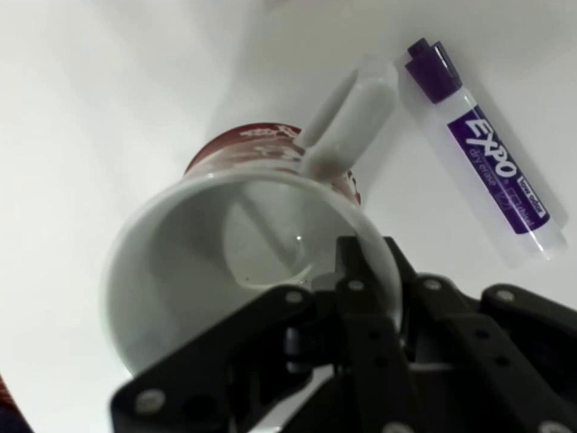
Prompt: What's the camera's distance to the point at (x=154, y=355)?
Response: That's 154 millimetres.

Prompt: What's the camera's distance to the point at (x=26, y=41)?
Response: That's 236 millimetres.

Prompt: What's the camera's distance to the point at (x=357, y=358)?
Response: That's 89 millimetres.

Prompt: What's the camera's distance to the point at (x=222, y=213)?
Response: That's 215 millimetres.

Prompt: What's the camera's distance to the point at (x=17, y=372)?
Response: That's 297 millimetres.

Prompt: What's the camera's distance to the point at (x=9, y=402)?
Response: That's 652 millimetres.

